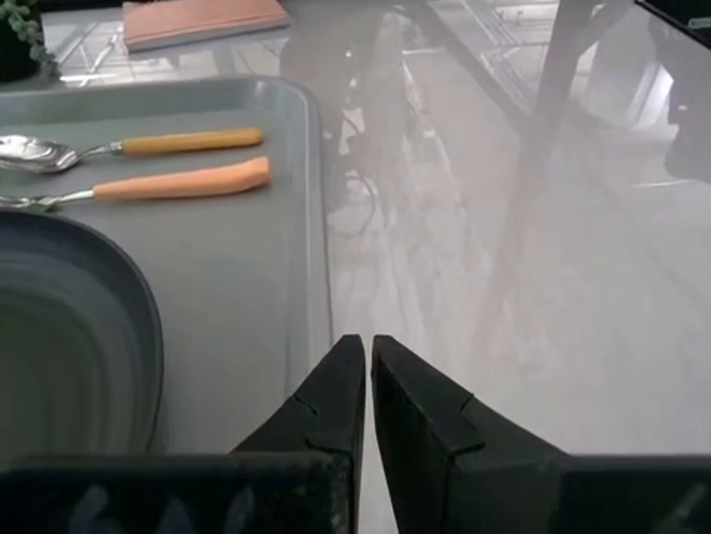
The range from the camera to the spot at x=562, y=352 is 0.212 m.
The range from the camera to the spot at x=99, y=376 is 0.192 m.
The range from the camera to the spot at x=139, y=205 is 0.288 m.
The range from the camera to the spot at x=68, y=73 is 0.452 m.
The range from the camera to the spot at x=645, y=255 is 0.256 m.
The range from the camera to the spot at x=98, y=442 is 0.173 m.
